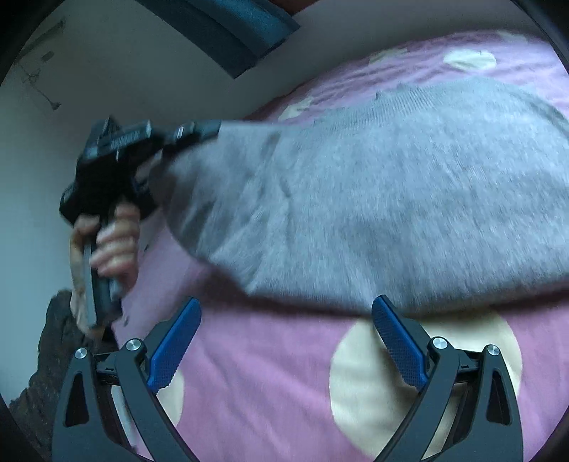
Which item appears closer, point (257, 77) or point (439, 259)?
point (439, 259)

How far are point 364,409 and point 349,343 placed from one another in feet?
0.14

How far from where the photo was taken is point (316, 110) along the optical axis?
0.36 m

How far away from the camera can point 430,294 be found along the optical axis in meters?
0.09

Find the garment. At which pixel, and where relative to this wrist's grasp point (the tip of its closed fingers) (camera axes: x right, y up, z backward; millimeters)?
[373,199], offset (63, 64, -20)

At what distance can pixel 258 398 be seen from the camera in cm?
11.9

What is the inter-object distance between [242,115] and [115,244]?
793mm

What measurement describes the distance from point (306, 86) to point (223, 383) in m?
0.66

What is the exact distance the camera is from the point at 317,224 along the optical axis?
17.0cm

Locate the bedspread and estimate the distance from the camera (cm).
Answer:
[267,373], 13.0 cm

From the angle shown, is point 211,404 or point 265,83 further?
point 265,83

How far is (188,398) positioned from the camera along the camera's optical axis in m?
0.15

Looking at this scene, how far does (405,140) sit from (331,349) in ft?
0.59

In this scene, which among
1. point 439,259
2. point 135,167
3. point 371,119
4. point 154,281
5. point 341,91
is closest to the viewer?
point 439,259

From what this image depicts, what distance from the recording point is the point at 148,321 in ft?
1.06

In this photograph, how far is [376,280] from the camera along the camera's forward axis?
0.12 m

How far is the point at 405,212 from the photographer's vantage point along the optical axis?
12.4 cm

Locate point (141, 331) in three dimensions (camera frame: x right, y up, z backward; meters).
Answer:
(-0.282, -0.182, -0.326)

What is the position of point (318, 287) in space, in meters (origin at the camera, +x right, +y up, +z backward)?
(0.020, -0.032, -0.135)
